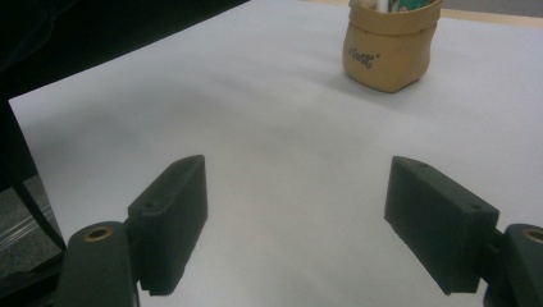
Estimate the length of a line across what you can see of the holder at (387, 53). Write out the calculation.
Real size ≈ 7.7 cm
Opposite edges: (345, 37), (429, 48)
Apparent size = √((429 - 345)² + (48 - 37)²) = 85 px
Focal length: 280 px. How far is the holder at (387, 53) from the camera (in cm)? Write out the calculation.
Distance = focal length × real size / apparent size = 280 × 7.7 / 85 = 25.4 cm
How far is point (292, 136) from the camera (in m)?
0.252
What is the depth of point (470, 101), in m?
0.250
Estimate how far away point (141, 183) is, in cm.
23.6
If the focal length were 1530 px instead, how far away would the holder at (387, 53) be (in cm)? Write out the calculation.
Distance = focal length × real size / apparent size = 1530 × 7.7 / 85 = 138.6 cm
